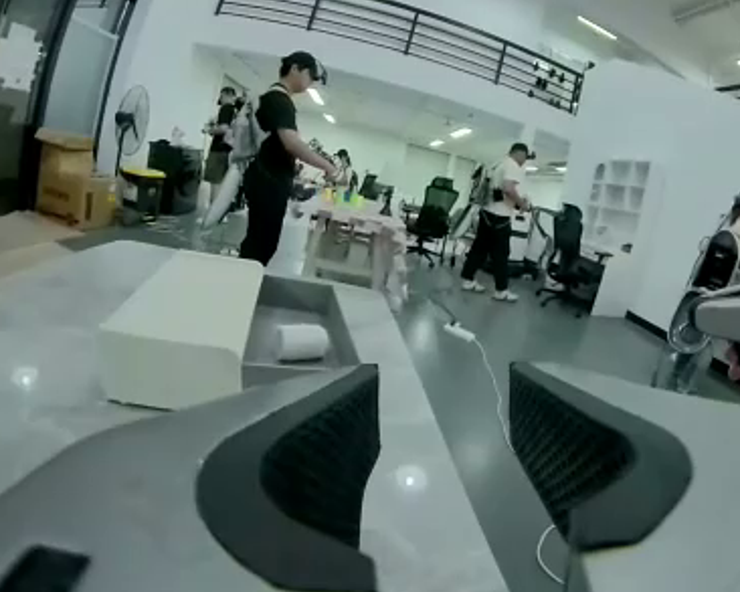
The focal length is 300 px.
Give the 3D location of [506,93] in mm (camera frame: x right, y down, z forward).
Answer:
(1918, -2931, 3499)

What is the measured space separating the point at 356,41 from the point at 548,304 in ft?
13.92

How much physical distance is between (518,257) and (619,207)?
1510 millimetres

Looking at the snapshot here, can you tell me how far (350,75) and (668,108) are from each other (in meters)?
4.19

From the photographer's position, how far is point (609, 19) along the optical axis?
2.81 meters

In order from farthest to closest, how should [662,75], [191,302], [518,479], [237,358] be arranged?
1. [662,75]
2. [518,479]
3. [191,302]
4. [237,358]

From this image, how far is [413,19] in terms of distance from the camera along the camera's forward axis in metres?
3.24

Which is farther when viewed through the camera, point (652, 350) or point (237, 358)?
point (652, 350)

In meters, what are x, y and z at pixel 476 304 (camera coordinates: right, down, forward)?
(0.960, 0.099, 2.726)

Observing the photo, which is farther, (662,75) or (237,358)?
(662,75)

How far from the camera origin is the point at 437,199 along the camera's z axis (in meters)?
3.80

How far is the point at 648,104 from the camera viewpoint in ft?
7.17

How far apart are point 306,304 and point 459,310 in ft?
7.25

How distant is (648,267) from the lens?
2.52 m

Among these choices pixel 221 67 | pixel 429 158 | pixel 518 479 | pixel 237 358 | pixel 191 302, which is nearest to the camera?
pixel 237 358

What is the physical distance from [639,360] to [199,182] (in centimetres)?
533.0

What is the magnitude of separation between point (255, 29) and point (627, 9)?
21.276 feet

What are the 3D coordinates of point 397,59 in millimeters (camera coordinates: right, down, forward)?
(231, -3202, 3390)

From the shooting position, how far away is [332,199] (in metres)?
2.05

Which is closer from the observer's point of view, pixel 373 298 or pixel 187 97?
pixel 373 298

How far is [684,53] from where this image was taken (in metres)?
2.78

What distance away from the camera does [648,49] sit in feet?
9.58

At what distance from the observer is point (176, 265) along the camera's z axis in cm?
40.6
